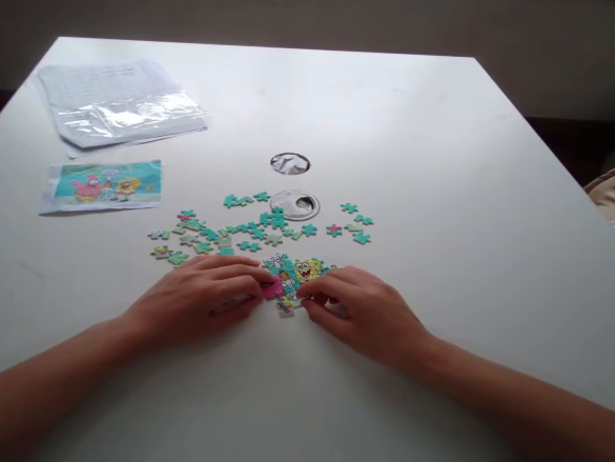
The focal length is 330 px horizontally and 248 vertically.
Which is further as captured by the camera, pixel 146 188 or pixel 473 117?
pixel 473 117

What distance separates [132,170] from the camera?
1.457ft

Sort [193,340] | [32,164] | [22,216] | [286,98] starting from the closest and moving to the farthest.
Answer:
1. [193,340]
2. [22,216]
3. [32,164]
4. [286,98]

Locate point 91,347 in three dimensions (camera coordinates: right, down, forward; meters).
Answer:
(-0.180, 0.129, 0.256)

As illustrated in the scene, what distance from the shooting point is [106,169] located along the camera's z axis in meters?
0.438

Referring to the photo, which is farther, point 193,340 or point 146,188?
point 146,188

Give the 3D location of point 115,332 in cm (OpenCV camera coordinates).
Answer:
(-16.4, 11.5, 26.5)

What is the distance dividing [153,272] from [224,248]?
88mm

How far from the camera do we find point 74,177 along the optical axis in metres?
0.422

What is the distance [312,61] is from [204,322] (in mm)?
716

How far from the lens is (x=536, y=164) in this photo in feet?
1.915

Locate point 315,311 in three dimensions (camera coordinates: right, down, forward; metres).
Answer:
(0.007, 0.105, 0.326)

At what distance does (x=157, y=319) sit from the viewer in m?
0.274

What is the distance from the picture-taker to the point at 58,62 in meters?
0.566

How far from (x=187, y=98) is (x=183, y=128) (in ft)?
0.321

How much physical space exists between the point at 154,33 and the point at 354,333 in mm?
1612

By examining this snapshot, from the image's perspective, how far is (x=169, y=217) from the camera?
0.409 m

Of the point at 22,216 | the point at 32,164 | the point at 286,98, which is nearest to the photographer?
the point at 22,216

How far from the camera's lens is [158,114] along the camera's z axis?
0.510 m

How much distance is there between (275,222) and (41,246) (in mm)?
281

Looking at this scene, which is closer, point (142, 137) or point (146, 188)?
point (146, 188)

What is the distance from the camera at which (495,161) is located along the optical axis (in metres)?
0.575

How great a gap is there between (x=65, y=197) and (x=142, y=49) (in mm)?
470
